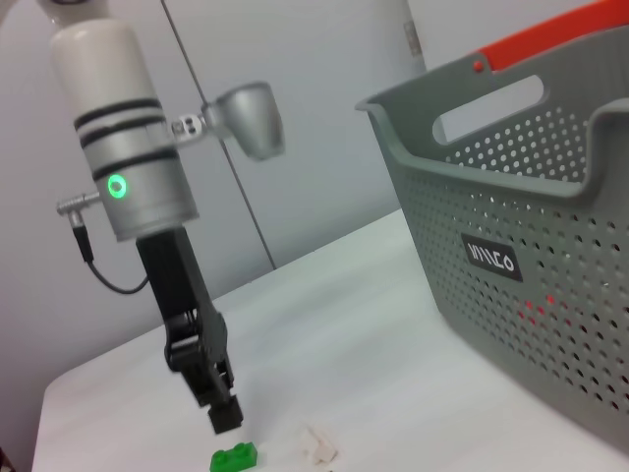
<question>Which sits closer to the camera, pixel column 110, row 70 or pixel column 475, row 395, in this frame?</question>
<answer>Pixel column 110, row 70 is nearer.</answer>
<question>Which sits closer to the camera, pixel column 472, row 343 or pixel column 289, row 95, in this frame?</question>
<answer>Pixel column 472, row 343 is nearer.</answer>
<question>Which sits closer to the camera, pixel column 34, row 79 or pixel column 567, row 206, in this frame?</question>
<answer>Pixel column 567, row 206 is nearer.</answer>
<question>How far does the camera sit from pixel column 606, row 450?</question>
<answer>Looks like 32.8 cm.</answer>
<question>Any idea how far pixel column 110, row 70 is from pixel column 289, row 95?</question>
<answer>They're about 45.4 cm apart.</answer>
